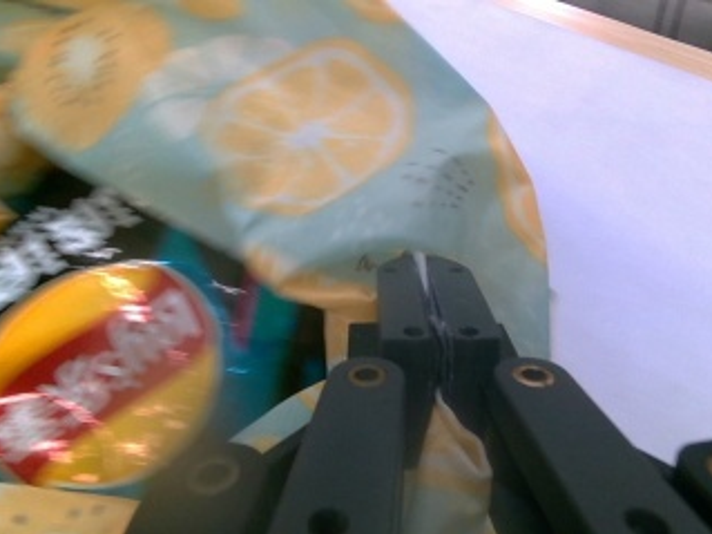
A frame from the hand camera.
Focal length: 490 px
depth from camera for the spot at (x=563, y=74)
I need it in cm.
I'd say 28.8 cm.
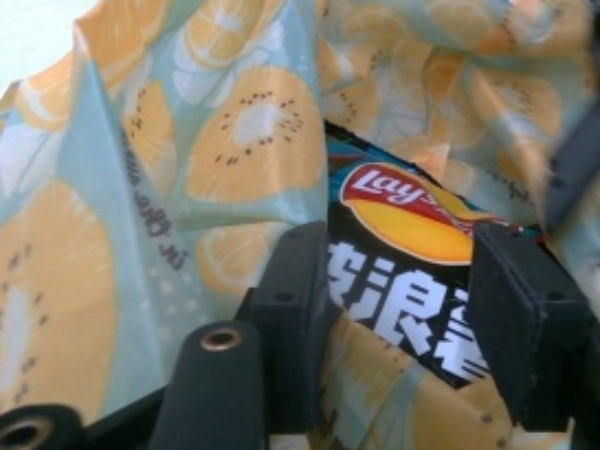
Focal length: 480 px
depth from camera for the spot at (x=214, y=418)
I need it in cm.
I'd say 5.5 cm.
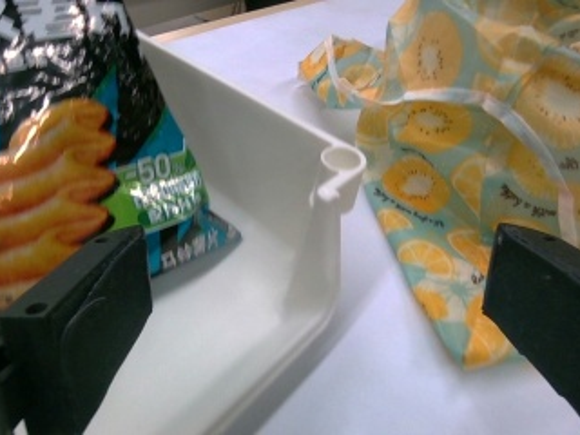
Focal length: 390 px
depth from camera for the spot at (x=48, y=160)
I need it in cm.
I'd say 16.2 cm.
